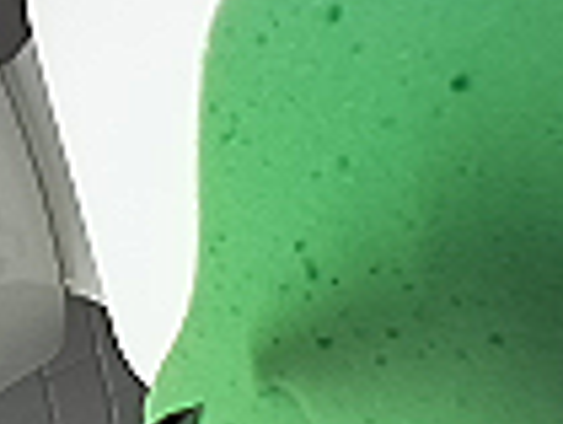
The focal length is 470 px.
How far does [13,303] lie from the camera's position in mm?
390

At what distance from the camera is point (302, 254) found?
12.9 centimetres

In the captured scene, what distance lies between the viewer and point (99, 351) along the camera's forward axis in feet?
2.176

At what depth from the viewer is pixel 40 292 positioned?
40.8 centimetres

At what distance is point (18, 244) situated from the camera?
0.384 meters

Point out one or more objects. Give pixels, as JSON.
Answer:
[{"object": "sponge", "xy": [431, 212]}]

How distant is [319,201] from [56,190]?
14.33 inches

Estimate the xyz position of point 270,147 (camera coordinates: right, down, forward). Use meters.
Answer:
(-0.003, -0.017, 0.124)

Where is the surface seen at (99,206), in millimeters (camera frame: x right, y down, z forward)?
(-123, -4, 311)

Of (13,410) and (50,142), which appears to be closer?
(50,142)

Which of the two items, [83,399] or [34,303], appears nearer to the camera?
[34,303]

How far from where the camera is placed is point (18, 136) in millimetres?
387

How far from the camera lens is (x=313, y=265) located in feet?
0.419

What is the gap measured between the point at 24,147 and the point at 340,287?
36.4 centimetres

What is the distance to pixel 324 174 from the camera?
0.385 feet

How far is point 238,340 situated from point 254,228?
4.3 centimetres

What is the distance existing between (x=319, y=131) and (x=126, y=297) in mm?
244

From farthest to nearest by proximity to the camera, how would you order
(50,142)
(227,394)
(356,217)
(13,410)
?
1. (13,410)
2. (50,142)
3. (227,394)
4. (356,217)
